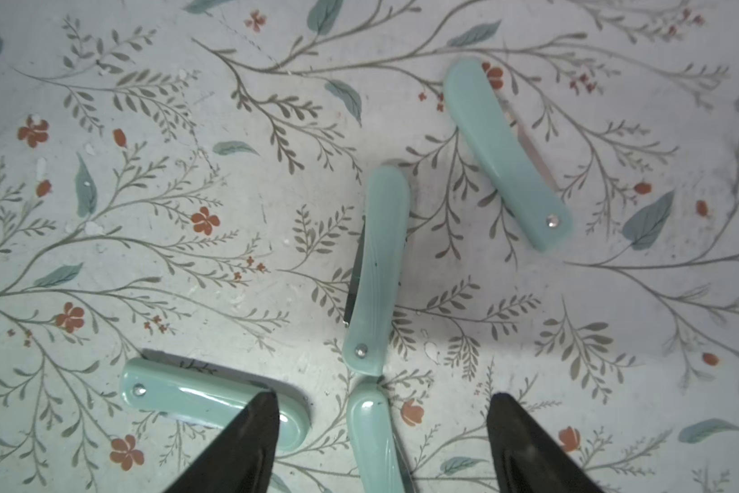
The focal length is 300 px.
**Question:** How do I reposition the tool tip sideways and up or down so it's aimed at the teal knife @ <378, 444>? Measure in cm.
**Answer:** Left: 0.3 centimetres, then down: 7.0 centimetres

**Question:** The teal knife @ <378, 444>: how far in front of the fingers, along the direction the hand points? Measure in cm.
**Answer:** 3.3 centimetres

